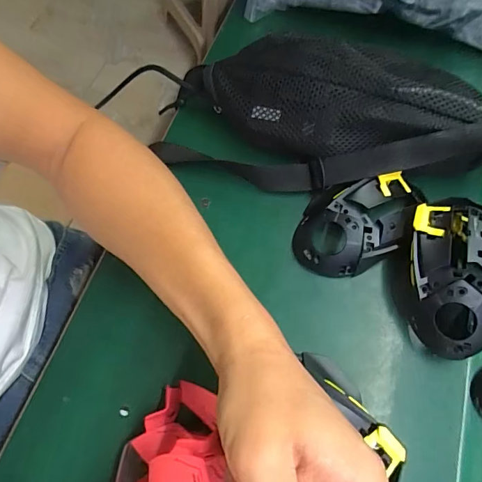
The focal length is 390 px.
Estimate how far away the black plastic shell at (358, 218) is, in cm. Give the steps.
Edges: (297, 261), (412, 185)
True size ≈ 11.3 cm
Apparent size = √((412 - 297)² + (261 - 185)²) = 138 px
Depth = focal length · true size / apparent size = 390 · 11.3 / 138 = 31.9 cm
